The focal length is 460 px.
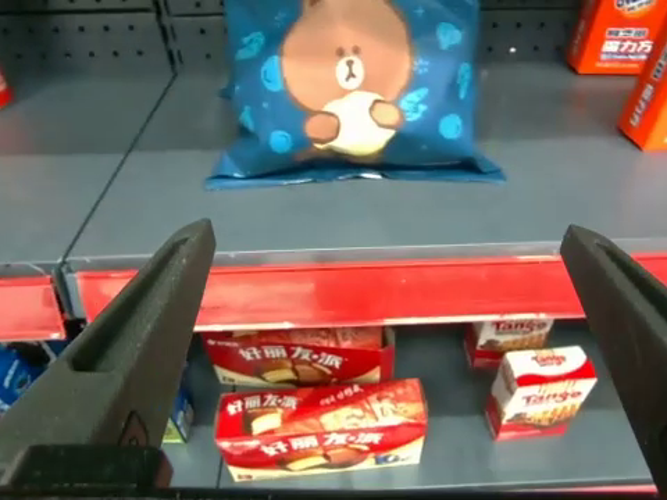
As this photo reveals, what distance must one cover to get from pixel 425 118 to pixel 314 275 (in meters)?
0.129

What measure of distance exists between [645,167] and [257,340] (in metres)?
0.461

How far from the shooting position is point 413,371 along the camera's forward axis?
656 mm

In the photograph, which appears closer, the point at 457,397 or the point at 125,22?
the point at 125,22

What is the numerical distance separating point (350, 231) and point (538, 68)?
32.3 centimetres

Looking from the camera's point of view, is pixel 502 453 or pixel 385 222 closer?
pixel 385 222

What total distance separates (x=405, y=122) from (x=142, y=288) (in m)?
0.240

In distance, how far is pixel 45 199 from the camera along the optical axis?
331mm

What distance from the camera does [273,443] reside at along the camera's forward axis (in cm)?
51.5

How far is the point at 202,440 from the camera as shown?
61.3 cm

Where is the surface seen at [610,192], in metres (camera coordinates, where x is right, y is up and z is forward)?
(0.192, 0.040, 0.303)

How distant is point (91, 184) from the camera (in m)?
0.342

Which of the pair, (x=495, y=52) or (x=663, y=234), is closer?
(x=663, y=234)

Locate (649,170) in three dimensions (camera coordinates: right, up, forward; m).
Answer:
(0.234, 0.059, 0.320)

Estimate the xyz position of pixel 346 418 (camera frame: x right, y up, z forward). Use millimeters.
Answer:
(15, -192, 516)

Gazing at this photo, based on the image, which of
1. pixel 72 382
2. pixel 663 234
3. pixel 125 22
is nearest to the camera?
pixel 72 382

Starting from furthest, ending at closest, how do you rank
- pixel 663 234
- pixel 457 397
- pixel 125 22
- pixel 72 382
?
pixel 457 397 > pixel 125 22 > pixel 663 234 > pixel 72 382

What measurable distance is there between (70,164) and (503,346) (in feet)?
1.847

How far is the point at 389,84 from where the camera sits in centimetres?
29.3

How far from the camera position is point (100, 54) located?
48.3cm

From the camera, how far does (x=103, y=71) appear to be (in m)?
0.492

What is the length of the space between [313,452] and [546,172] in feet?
1.323

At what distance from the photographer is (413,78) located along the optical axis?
11.57 inches
